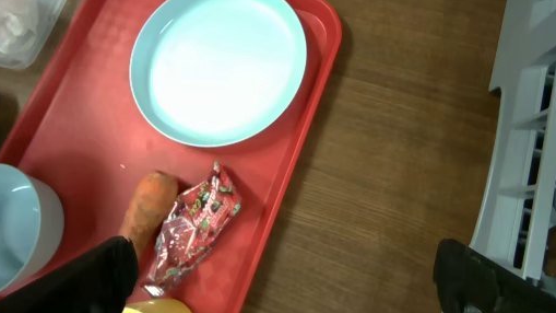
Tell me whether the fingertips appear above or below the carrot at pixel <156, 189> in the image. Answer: below
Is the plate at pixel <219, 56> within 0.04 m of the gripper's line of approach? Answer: no
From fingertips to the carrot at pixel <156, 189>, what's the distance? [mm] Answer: 247 mm
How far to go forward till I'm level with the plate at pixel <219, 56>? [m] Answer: 0.303 m
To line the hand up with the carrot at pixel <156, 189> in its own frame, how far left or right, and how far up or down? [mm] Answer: left by 113 mm and down by 111 mm
